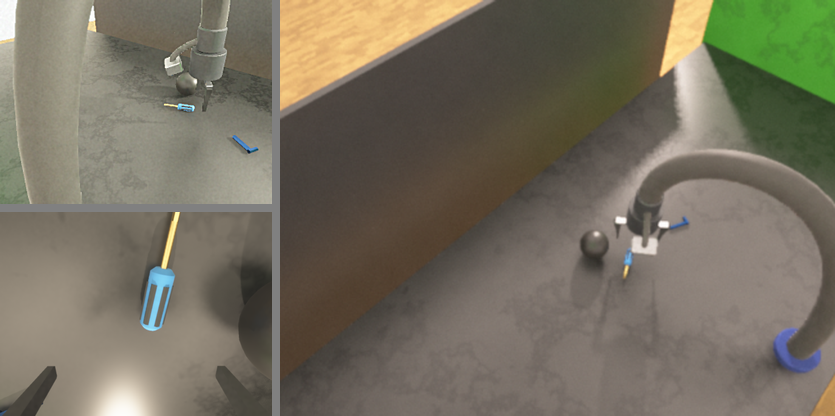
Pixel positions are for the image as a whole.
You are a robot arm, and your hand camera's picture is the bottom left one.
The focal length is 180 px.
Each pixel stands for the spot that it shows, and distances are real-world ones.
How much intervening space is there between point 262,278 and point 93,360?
0.14 meters

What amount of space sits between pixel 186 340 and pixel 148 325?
0.141 ft

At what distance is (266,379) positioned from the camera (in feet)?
0.54

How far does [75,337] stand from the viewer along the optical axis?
0.466 feet

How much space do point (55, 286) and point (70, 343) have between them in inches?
1.86

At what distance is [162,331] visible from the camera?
142 millimetres

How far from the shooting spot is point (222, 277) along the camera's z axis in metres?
0.13

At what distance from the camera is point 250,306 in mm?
107

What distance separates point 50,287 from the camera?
0.413 feet

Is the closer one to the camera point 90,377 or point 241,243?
point 241,243

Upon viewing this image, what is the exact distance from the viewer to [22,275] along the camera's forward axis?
0.401ft

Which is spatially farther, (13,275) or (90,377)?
(90,377)

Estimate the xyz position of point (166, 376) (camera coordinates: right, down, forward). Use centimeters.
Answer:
(2.7, 5.6, 16.0)

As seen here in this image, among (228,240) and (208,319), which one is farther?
(208,319)

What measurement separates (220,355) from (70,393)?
0.14 meters

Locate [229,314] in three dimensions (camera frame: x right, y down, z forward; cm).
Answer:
(7.2, 0.0, 13.7)

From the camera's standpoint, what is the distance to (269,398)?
173 mm
